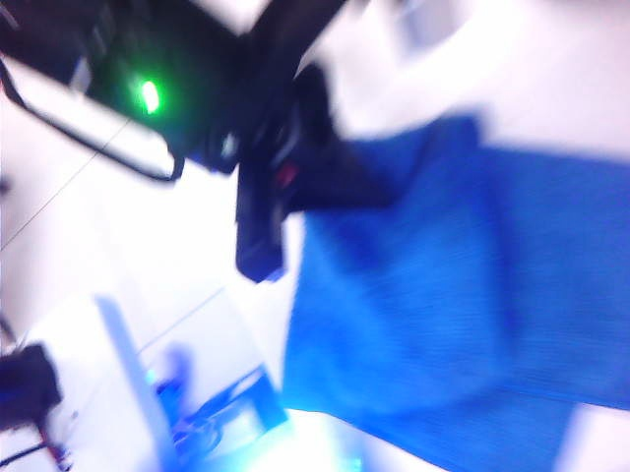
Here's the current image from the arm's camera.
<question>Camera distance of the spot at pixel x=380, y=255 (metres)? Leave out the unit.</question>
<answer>0.255</answer>
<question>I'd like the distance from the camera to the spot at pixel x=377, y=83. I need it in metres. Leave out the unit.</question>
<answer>0.273</answer>
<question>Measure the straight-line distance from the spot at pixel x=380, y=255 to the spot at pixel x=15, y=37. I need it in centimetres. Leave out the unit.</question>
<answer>19.0</answer>
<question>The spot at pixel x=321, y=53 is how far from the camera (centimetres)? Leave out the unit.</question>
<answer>28.8</answer>
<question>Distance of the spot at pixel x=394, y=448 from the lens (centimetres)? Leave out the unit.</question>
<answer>25.8</answer>
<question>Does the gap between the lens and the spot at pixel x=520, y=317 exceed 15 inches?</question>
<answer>No</answer>
